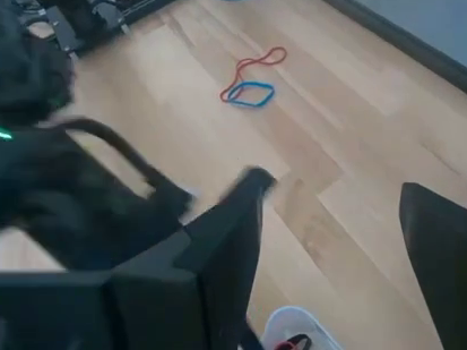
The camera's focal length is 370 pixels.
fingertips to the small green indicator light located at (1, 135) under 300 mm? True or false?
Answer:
true
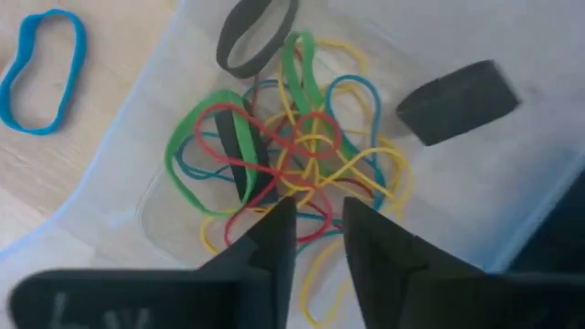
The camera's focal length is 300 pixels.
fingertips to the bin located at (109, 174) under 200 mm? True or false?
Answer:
true
